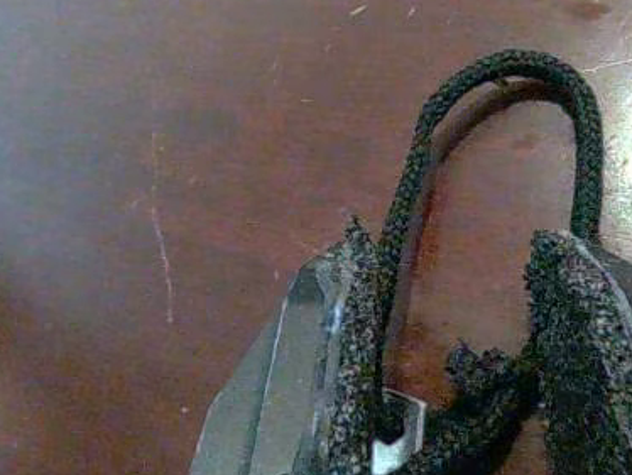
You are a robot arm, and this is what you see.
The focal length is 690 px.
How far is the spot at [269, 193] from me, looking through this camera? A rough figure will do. 5 in
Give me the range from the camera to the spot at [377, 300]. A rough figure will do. 4 in
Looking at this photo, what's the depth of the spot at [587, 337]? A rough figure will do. 3 in
